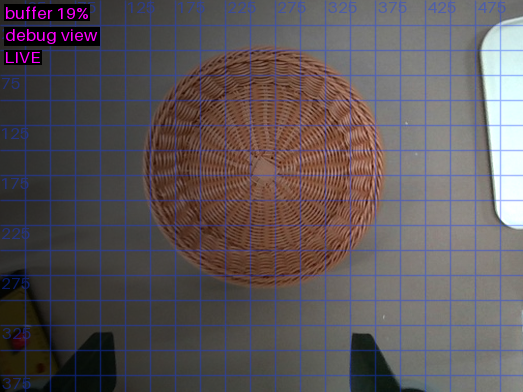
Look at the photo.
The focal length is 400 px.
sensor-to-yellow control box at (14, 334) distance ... 0.530 metres
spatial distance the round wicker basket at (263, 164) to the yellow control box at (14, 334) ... 0.402 metres
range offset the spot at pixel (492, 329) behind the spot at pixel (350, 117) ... 0.083 metres
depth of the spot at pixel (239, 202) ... 0.542 metres
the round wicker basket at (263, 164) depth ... 0.533 metres
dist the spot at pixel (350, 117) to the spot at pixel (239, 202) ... 0.181 metres
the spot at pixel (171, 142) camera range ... 0.509 metres
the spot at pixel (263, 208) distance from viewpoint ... 0.542 metres
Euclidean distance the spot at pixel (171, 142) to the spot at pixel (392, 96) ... 0.290 metres
